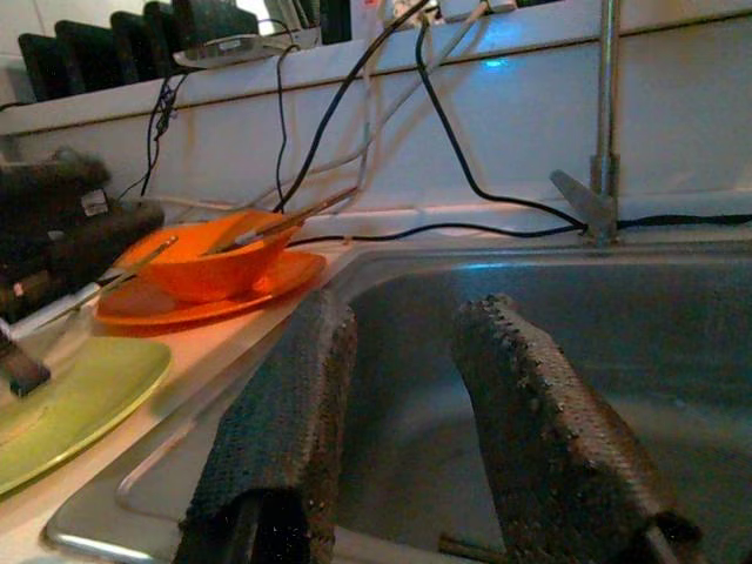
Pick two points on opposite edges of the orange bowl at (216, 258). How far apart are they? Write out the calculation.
Physical span ≈ 13.3 cm
Edges: (139, 275), (285, 244)
Apparent span = √((285 − 139)² + (275 − 244)²) = 149 px
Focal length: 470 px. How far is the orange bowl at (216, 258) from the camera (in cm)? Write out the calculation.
Distance from the camera = focal length × physical span ÷ apparent span = 470 × 13.3 ÷ 149 = 42.0 cm
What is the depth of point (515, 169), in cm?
52.3
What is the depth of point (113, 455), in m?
0.252
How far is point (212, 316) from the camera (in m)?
0.432
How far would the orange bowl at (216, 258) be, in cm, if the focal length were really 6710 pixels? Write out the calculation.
Distance from the camera = focal length × physical span ÷ apparent span = 6710 × 13.3 ÷ 149 = 598.9 cm
